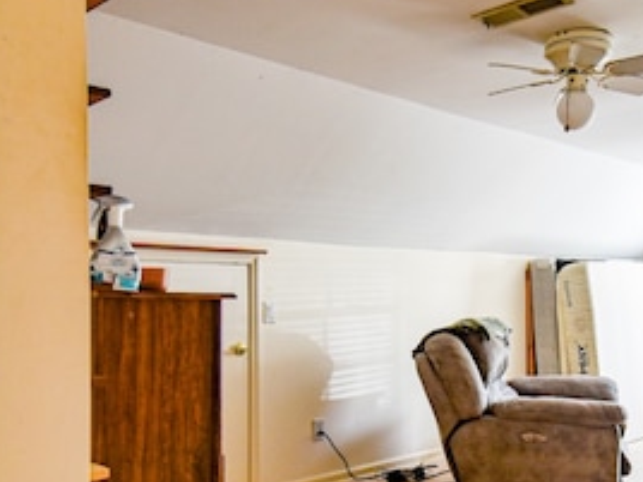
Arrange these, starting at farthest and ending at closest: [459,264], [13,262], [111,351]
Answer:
[459,264]
[111,351]
[13,262]

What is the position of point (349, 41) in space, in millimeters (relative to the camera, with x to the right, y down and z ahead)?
(125, -789, 3095)

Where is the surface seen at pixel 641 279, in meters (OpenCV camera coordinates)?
(2.77, 0.33, 6.15)

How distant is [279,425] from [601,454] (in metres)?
1.85

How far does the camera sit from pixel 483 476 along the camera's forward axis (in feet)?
12.0

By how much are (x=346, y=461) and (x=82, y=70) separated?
3888 mm

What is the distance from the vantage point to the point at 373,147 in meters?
4.11

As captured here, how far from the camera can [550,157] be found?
4959 millimetres

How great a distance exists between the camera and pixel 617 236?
6.53m

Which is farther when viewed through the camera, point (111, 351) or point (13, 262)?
point (111, 351)

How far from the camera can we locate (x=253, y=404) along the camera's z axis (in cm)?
421

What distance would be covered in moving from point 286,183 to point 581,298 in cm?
286

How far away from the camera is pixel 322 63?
11.0ft

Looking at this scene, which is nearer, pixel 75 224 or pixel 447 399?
pixel 75 224

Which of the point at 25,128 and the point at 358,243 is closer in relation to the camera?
the point at 25,128

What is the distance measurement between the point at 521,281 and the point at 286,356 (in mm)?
2520

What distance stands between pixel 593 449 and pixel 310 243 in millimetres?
2076

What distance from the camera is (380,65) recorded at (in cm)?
338

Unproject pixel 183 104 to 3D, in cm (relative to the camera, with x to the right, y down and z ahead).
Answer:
(-58, -58, 337)

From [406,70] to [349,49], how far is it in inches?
14.7

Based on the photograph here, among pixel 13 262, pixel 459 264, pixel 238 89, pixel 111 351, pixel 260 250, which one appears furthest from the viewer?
pixel 459 264

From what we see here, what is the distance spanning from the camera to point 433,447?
525 cm

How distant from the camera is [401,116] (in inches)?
158
